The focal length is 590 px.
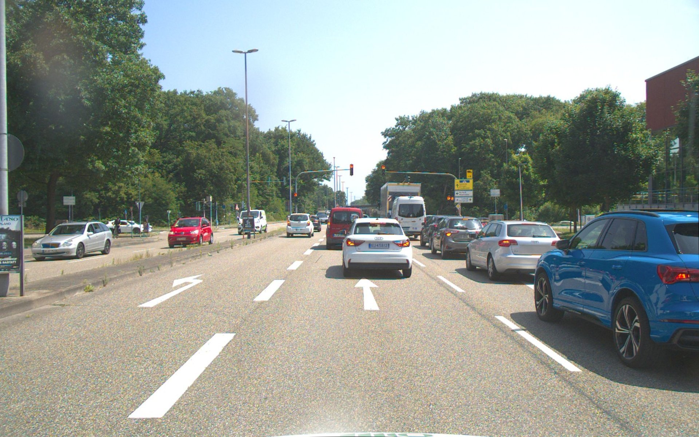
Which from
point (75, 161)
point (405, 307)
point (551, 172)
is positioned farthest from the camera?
point (551, 172)

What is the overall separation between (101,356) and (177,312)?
2792mm

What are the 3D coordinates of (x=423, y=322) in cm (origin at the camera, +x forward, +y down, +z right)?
(835, 146, 96)

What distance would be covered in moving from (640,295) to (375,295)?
5664mm

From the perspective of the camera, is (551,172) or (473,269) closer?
(473,269)

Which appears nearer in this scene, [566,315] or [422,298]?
[566,315]

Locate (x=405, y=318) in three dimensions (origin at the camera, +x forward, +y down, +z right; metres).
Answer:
(8.64, 1.45, 0.73)

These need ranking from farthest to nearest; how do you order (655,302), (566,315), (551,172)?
(551,172)
(566,315)
(655,302)

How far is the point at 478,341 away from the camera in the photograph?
716 centimetres

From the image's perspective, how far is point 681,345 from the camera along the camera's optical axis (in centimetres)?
548

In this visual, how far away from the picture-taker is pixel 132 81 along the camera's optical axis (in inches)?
1293

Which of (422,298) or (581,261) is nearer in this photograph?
(581,261)

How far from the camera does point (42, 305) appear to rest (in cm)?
932

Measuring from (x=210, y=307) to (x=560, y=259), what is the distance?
217 inches

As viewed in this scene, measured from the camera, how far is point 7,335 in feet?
23.7

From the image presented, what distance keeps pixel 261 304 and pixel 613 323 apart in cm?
563

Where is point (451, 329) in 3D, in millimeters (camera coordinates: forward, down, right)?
(7909, 1468, 1297)

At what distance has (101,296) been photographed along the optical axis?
10.4 m

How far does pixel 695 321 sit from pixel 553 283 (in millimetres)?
3229

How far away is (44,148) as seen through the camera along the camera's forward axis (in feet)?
102

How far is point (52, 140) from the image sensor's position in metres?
31.6

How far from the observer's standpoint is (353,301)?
10.3 meters

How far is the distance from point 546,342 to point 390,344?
192 cm
